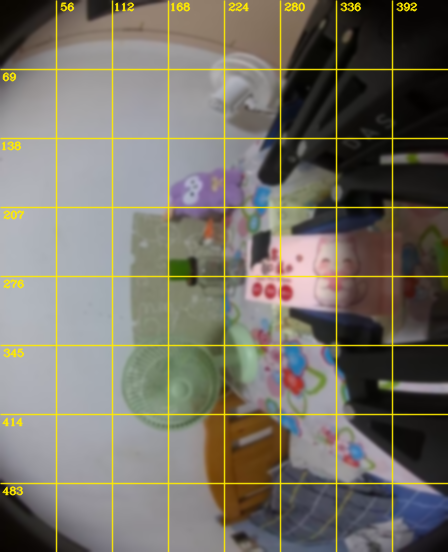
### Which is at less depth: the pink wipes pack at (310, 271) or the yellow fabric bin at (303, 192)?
The nearer one is the pink wipes pack.

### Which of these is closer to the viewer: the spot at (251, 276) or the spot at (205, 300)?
The spot at (251, 276) is nearer the lens.

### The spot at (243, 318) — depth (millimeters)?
Somewhere near 557 mm.

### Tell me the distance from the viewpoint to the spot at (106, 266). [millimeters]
It's roughly 508 mm from the lens.

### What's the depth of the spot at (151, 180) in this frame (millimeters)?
584 mm or so.

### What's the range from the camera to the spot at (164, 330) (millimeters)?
About 576 mm.

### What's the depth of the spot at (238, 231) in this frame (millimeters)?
It's about 579 mm away.

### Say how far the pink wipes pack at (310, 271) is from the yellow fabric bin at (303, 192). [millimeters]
Looks like 198 mm.

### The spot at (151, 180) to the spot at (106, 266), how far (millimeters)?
About 299 mm apart.

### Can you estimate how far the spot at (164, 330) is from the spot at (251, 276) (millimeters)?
Estimated: 523 mm.

